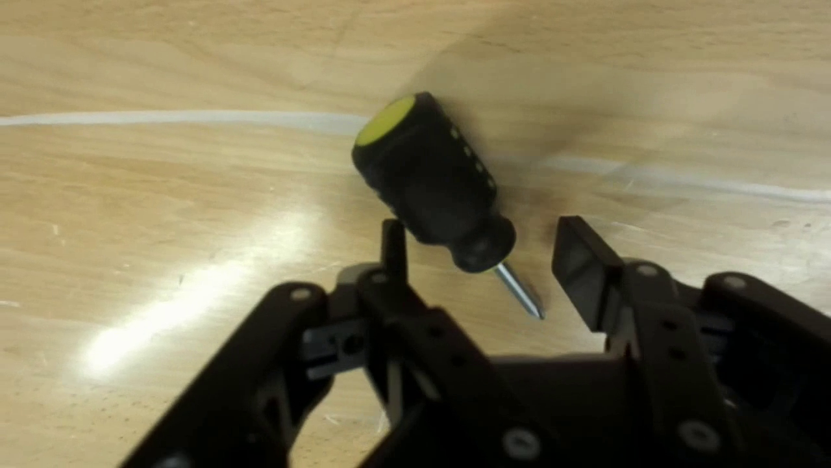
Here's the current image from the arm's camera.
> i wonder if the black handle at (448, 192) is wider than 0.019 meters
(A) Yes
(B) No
A
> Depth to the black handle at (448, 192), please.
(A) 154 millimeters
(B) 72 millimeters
A
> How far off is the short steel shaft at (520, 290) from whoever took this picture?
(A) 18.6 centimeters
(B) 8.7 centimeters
A
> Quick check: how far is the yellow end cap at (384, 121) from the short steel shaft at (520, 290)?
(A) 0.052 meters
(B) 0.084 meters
B
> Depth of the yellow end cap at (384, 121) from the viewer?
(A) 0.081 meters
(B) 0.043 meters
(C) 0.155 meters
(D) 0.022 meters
C
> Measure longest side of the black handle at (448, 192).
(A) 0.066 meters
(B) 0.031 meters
A
